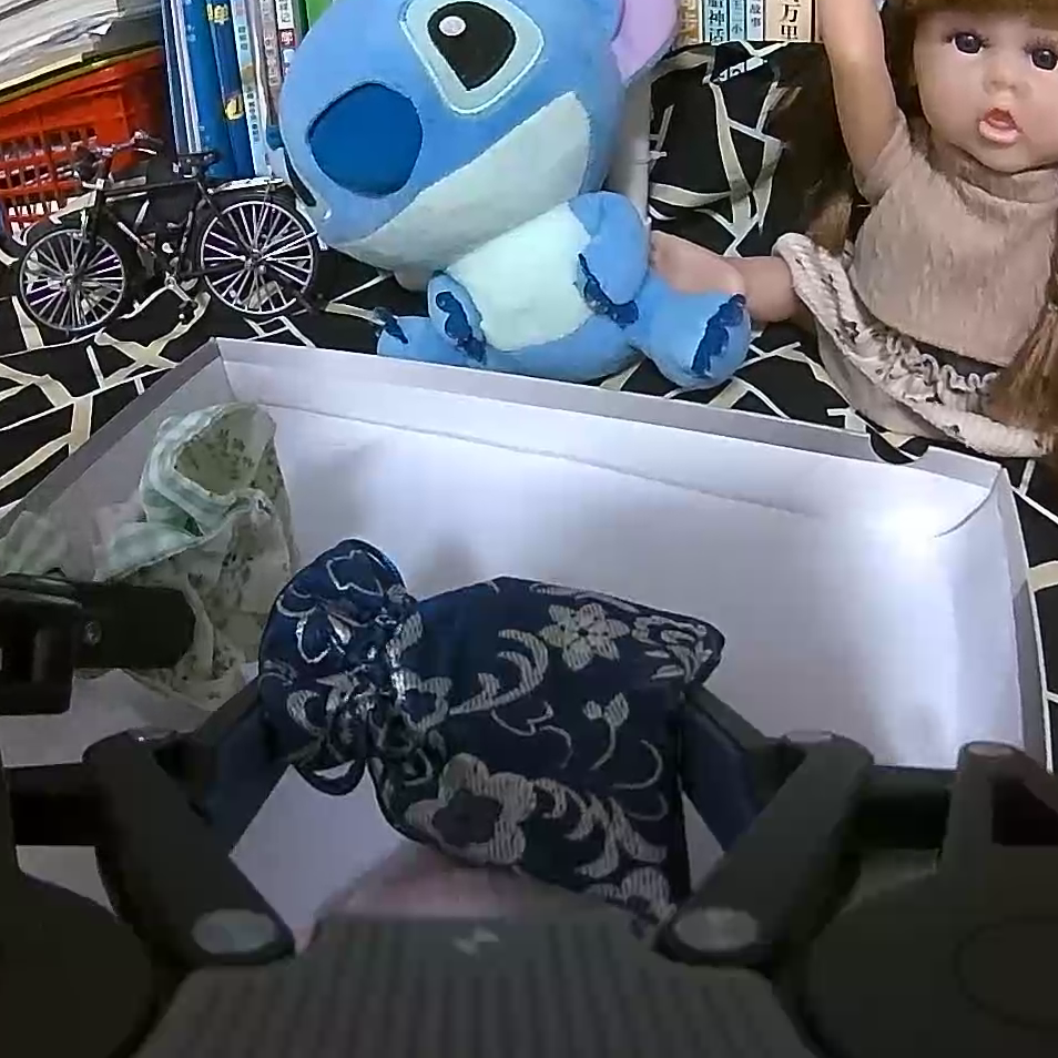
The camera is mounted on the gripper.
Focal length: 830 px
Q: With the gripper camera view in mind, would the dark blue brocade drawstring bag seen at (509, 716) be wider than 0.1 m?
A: no
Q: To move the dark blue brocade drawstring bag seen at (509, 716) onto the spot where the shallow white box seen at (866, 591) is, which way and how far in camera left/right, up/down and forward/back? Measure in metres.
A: right by 0.114, up by 0.009 and forward by 0.096
